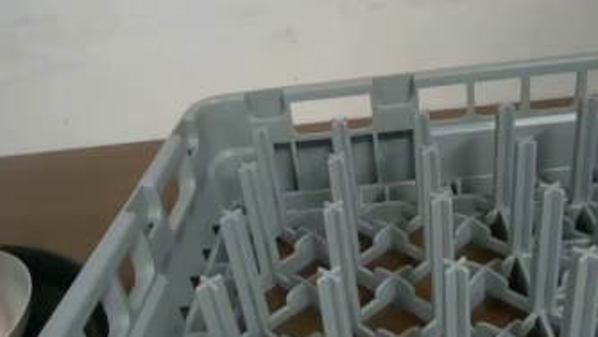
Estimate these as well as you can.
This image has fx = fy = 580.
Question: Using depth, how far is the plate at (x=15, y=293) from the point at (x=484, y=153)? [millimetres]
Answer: 335

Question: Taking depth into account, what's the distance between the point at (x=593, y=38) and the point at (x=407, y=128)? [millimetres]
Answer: 260

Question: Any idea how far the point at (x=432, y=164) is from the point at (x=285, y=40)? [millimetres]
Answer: 280

